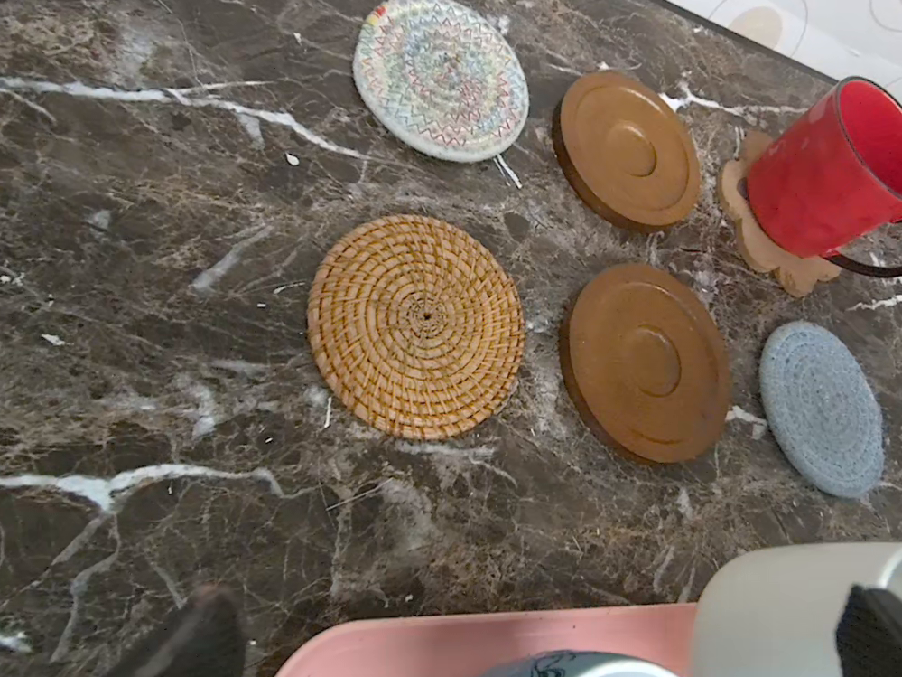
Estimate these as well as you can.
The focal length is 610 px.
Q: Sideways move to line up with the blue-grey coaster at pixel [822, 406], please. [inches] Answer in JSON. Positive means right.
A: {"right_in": 7.4}
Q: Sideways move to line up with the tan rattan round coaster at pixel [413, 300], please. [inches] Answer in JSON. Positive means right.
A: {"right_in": -2.3}
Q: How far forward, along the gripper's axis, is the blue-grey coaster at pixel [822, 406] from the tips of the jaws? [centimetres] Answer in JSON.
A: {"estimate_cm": 26.0}
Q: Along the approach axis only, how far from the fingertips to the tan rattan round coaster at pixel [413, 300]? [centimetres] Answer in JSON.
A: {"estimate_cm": 20.1}
